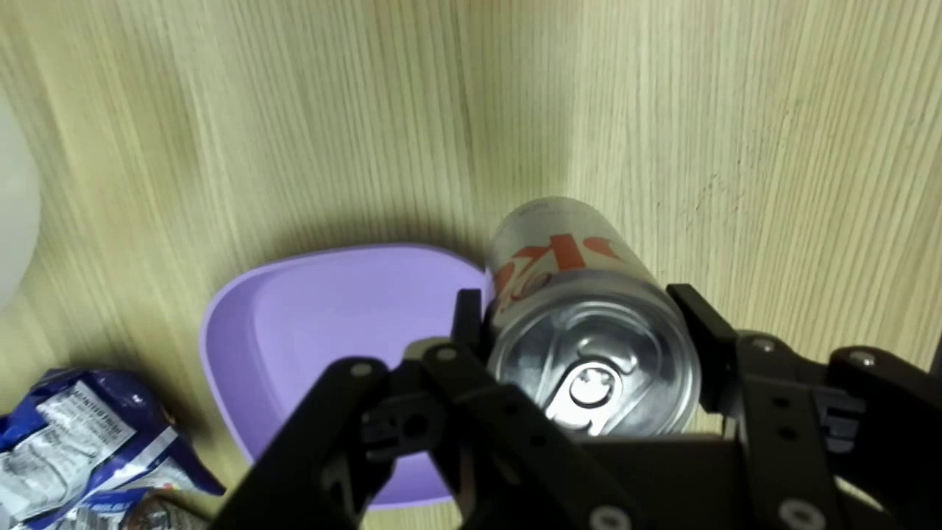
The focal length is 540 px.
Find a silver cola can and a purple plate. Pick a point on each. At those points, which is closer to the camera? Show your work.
Silver cola can: at (581, 294), depth ≈ 13.4 cm
Purple plate: at (352, 324), depth ≈ 33.0 cm
Depths: 13.4 < 33.0
Closer: silver cola can
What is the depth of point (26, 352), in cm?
34.3
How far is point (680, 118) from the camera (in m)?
0.276
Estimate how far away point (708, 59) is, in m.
0.263
